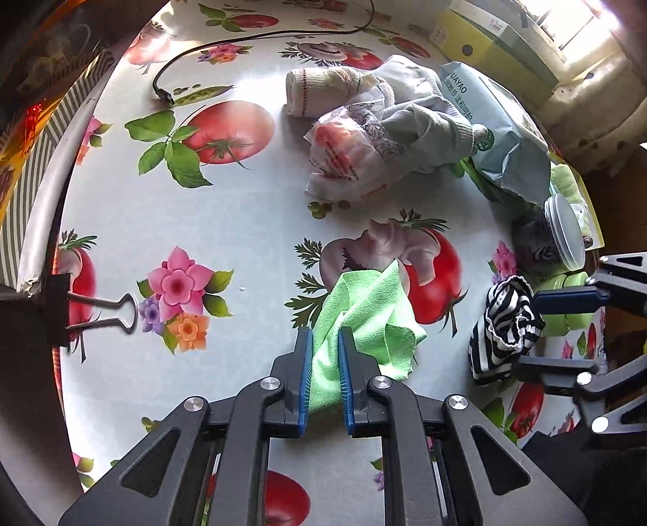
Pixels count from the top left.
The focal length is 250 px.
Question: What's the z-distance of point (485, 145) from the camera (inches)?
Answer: The depth is 6.7 in.

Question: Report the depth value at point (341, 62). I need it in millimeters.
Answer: Close to 195 mm.

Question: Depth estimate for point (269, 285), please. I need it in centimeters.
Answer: Roughly 13.1 cm from the viewpoint.

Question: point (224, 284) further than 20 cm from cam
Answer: no

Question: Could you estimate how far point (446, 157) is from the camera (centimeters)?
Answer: Approximately 14.8 cm.

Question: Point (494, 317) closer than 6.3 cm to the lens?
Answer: no

